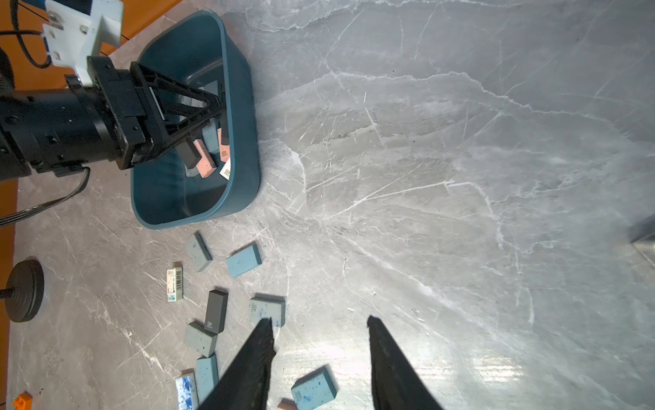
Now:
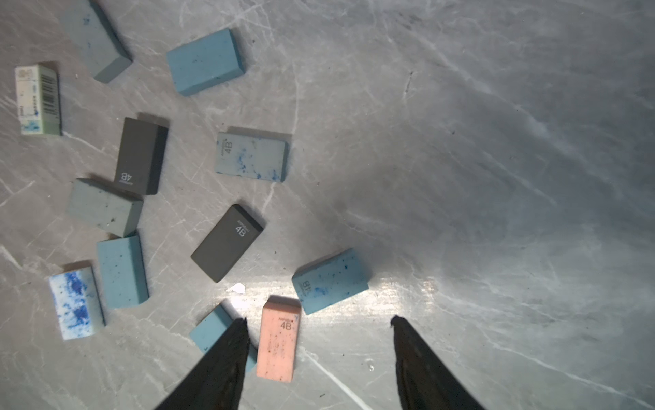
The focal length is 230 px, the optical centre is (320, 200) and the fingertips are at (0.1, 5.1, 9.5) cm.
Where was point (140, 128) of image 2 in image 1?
[215, 297]
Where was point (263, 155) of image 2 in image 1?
[271, 312]
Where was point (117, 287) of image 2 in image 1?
[205, 387]
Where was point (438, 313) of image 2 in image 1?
out of view
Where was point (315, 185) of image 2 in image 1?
[301, 326]
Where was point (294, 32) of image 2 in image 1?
[283, 240]
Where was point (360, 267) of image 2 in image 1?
[327, 383]
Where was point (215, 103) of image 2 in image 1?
[249, 279]
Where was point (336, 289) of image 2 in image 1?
[315, 398]
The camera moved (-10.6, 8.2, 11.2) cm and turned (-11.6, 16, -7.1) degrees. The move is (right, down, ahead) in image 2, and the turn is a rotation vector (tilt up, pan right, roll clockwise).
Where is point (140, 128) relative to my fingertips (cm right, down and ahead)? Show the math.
Same point in image 1: (215, 297)
Lens distortion: small, but non-square pixels can throw off triangulation
Depth by eye ≈ 15.1 cm
Right of the camera ≈ -11.8 cm
Down from the camera ≈ -4.4 cm
Offset = (right, down, depth) - fingertips = (-11.8, -4.4, 15.1) - (0.1, 5.1, 9.5) = (-11.9, -9.5, 5.6) cm
Between the fingers? no
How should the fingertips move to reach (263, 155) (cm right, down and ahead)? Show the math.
Same point in image 1: (271, 312)
Lens distortion: small, but non-square pixels can throw off triangulation
Depth by eye ≈ 14.5 cm
Right of the camera ≈ -3.6 cm
Down from the camera ≈ -2.6 cm
Offset = (right, down, depth) - fingertips = (-3.6, -2.6, 14.5) - (0.1, 5.1, 9.5) = (-3.7, -7.7, 5.0) cm
Between the fingers? no
